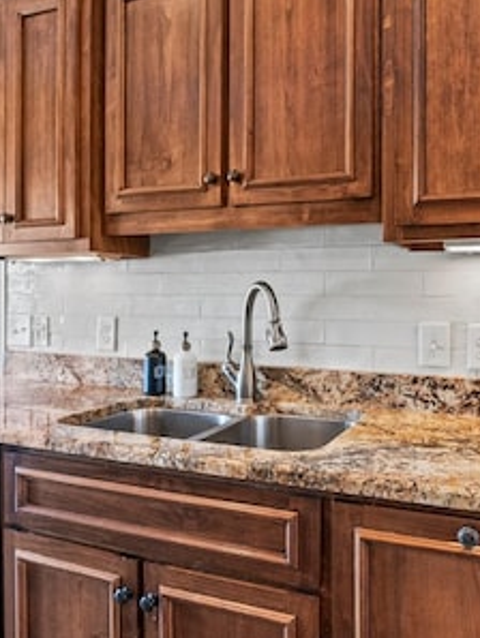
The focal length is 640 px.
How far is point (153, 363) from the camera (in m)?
2.186
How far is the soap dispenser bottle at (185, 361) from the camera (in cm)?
209.6
